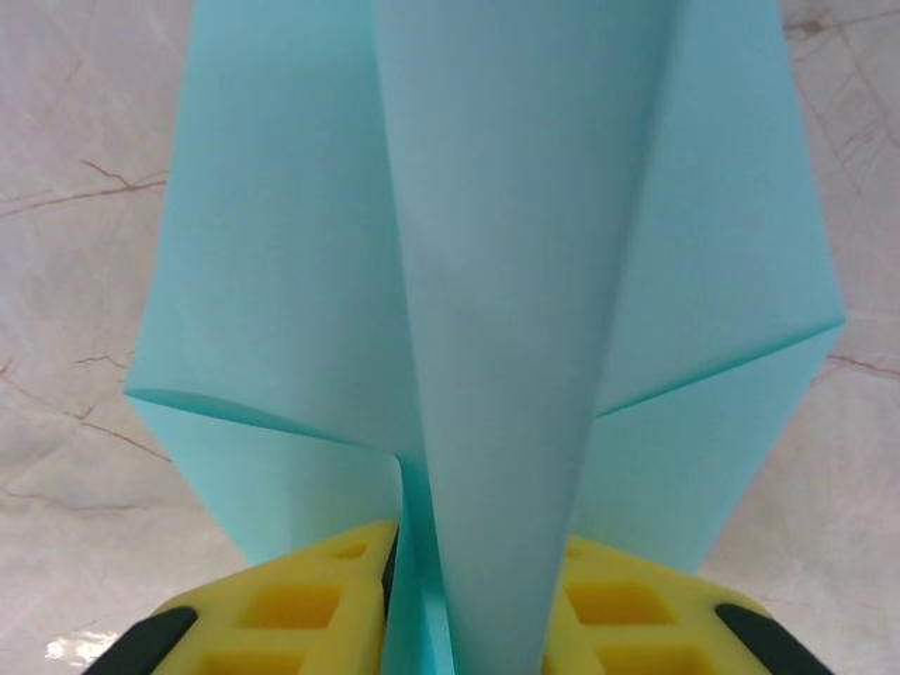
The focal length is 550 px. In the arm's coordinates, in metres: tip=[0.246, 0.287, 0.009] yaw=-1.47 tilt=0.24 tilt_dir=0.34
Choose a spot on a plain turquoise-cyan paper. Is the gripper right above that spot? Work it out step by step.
Plain turquoise-cyan paper: at (355, 322)
Spot straight below the gripper: (452, 548)
Offset right in the image ≈ -0.014 m
Offset up in the image ≈ 0.040 m
Image right, in the arm's axes = (cos(yaw), sin(yaw)) = (cos(-1.47), sin(-1.47)) = (0.101, -0.995)
Image up, in the arm's axes = (-sin(yaw), cos(yaw)) = (0.995, 0.101)
Move = offset right × image right + offset up × image up = -0.014 × (0.101, -0.995) + 0.040 × (0.995, 0.101) = (0.038, 0.018) m
Target = tip + move = (0.246, 0.287) + (0.038, 0.018) = (0.284, 0.305) m
Length of the move = √(0.038² + 0.018²) = 0.042 m
Lined up (within 0.02 m)? 0.042 ≥ 0.02, so no
